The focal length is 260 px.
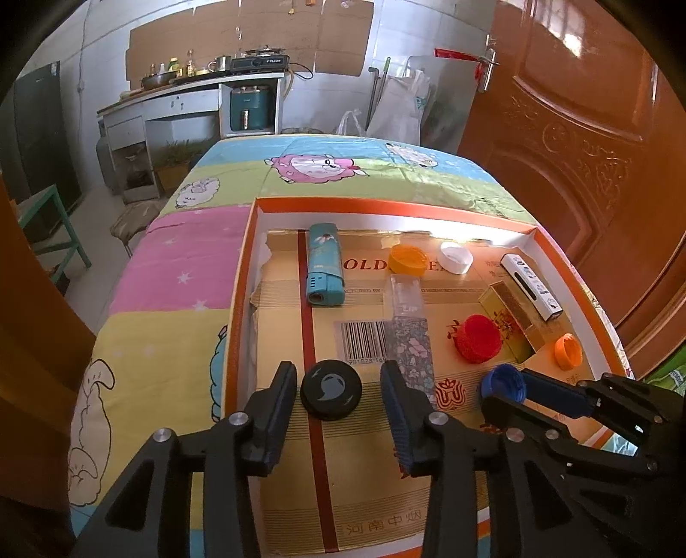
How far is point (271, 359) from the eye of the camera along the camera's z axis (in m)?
0.134

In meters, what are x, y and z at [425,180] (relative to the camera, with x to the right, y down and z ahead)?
(0.117, -0.165, 0.324)

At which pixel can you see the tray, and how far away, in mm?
(429, 223), 223 mm

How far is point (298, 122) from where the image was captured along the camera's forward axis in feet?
5.037

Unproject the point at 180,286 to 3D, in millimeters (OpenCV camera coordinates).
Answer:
(-114, -10, 162)

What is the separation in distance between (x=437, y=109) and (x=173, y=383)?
1.665 m

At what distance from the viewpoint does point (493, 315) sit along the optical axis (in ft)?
0.558

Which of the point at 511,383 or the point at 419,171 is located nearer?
the point at 511,383

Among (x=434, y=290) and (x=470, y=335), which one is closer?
(x=470, y=335)

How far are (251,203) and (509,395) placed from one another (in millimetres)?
269

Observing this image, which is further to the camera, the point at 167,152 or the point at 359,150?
the point at 167,152

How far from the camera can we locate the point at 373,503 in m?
0.096

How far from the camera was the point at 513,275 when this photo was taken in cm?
20.9

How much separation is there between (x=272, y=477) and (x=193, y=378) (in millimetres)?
68

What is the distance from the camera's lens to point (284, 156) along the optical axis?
331mm

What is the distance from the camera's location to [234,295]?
12.4 cm

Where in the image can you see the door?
[579,129]

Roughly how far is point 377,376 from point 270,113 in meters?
1.608

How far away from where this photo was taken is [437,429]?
70 millimetres
